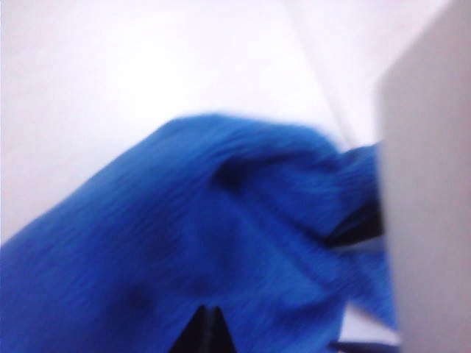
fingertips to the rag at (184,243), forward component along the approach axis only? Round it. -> approx. 4 cm
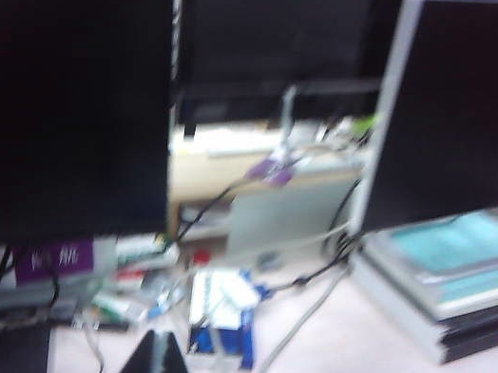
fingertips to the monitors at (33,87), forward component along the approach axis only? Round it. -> approx. 29 cm
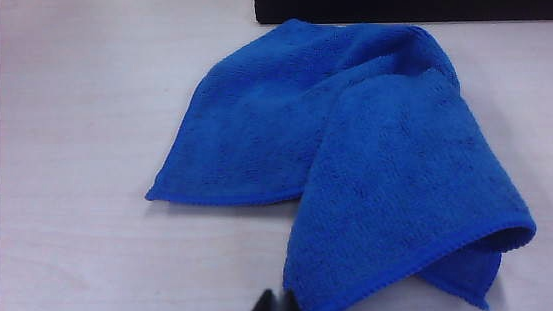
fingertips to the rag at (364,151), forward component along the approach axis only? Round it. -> approx. 10 cm
